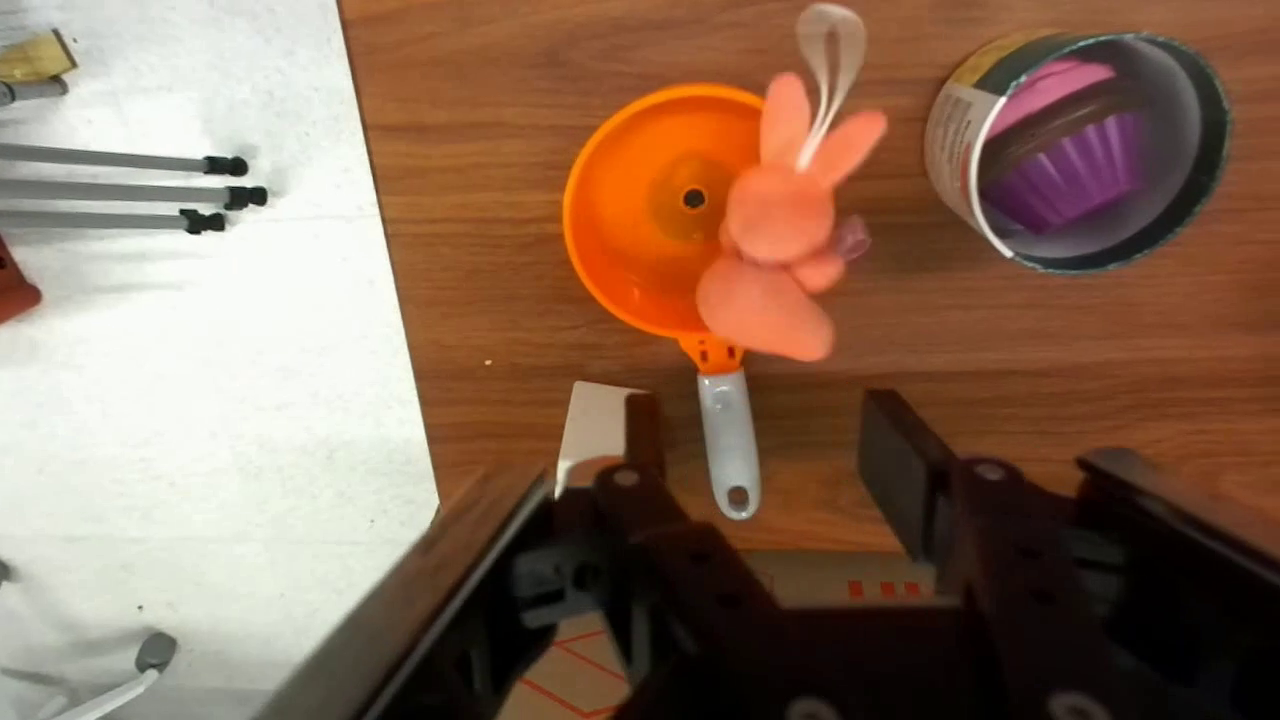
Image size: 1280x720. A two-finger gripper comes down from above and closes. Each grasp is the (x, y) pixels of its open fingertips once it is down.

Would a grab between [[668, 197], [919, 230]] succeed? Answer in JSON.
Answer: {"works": false, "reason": "blocked"}

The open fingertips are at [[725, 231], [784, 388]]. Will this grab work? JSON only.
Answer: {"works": false, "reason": "finger_hits_object"}

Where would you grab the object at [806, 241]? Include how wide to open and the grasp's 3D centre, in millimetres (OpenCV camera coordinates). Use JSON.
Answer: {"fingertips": [[695, 184], [889, 245]], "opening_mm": 70, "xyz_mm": [53, -50, 253]}

